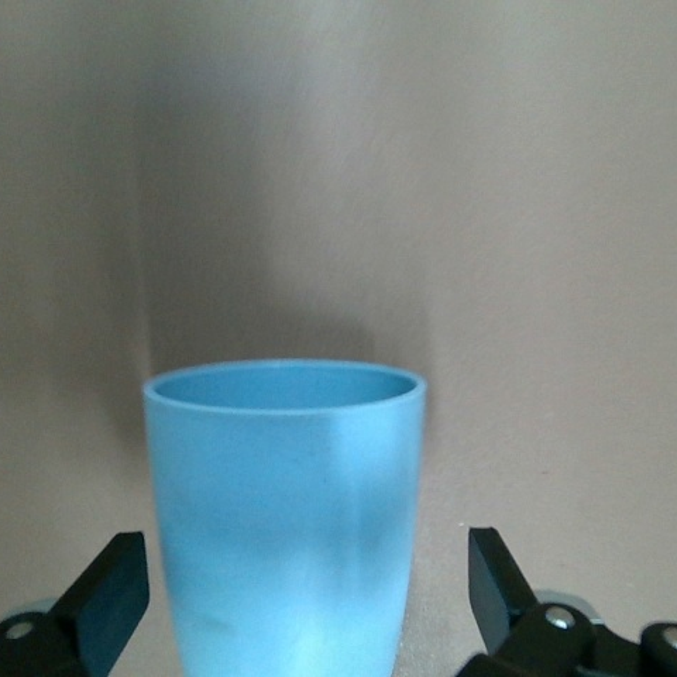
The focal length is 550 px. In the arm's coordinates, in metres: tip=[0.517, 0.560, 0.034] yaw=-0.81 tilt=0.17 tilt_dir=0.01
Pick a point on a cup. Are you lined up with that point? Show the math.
Cup: at (287, 459)
Where the gripper would land: (308, 539)
Gap right in the image ≈ -0.006 m
Gap up in the image ≈ 0.030 m
Image right, in the arm's axes = (cos(yaw), sin(yaw)) = (cos(-0.81), sin(-0.81)) = (0.689, -0.724)
Image up, in the arm's axes = (-sin(yaw), cos(yaw)) = (0.724, 0.689)
Move = gap right * image right + gap up * image up = -0.006 * (0.689, -0.724) + 0.030 * (0.724, 0.689) = (0.018, 0.025) m
Target = tip + move = (0.517, 0.560) + (0.018, 0.025) = (0.535, 0.585) m
Distance to move = sqrt(0.018^2 + 0.025^2) = 0.031 m
Lined up (within 0.02 m)? 0.031 >= 0.02, so no
